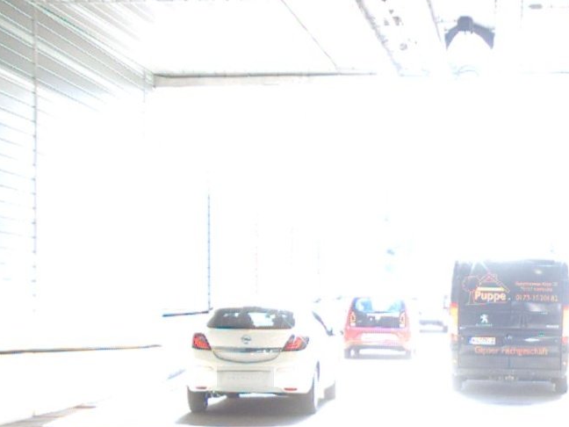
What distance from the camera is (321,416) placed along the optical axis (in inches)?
719

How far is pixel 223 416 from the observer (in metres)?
18.1

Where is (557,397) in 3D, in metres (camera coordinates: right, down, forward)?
(4.30, 2.78, 22.11)

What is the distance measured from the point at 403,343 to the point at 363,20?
1416cm

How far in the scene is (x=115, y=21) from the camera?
1935 centimetres

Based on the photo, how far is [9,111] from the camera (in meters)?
17.1

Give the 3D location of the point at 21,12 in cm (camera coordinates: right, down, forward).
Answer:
(-305, -224, 1762)

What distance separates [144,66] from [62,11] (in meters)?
4.21

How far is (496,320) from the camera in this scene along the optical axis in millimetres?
22226

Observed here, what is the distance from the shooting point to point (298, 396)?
18.2 meters

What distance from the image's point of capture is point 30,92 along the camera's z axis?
58.7 ft

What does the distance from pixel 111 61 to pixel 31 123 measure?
3.57 m

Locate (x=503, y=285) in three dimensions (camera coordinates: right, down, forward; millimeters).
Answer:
(3438, 1066, 22215)

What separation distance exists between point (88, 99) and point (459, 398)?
22.8ft

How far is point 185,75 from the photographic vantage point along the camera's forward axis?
2376 centimetres

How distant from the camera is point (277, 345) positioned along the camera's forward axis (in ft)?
59.1
